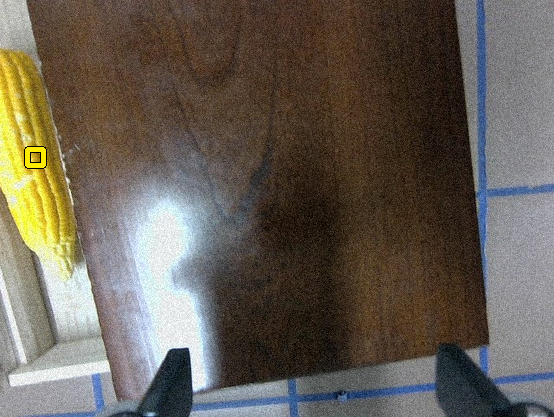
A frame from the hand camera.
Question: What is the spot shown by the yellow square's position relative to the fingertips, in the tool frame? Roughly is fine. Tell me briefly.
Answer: Looks like 20 cm to the left, 8 cm up and 15 cm forward.

